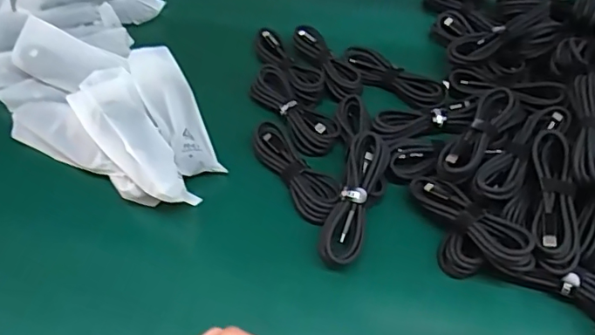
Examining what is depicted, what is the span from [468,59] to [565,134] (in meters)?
0.126

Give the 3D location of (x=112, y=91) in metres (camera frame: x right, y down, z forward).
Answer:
(-0.171, -0.070, 0.487)

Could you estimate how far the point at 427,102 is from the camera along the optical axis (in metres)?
0.498

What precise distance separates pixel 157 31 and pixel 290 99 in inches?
7.93

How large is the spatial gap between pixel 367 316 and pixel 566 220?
161 mm

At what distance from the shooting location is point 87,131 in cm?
46.3

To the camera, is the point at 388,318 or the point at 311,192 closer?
the point at 388,318

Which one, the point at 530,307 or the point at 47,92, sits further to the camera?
the point at 47,92

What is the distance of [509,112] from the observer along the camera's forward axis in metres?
0.454

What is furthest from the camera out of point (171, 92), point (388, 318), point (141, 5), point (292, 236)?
point (141, 5)

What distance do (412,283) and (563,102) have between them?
0.206 m

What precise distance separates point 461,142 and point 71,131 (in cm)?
34.1

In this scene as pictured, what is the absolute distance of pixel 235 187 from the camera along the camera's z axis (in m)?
0.474

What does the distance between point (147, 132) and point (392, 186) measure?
213 millimetres

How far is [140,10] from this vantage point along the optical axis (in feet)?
1.973

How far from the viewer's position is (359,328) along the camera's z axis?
1.275 feet

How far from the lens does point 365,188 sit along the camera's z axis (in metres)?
0.420

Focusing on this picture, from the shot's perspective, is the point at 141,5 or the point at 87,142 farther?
the point at 141,5

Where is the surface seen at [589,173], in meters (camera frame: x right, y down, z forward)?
(0.217, 0.004, 0.392)

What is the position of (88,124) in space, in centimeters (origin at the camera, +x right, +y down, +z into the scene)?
(-18.4, -3.8, 46.4)

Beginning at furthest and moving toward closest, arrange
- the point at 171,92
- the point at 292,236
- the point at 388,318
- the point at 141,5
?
the point at 141,5, the point at 171,92, the point at 292,236, the point at 388,318

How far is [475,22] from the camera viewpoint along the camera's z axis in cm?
55.2

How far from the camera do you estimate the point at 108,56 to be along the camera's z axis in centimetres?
51.1
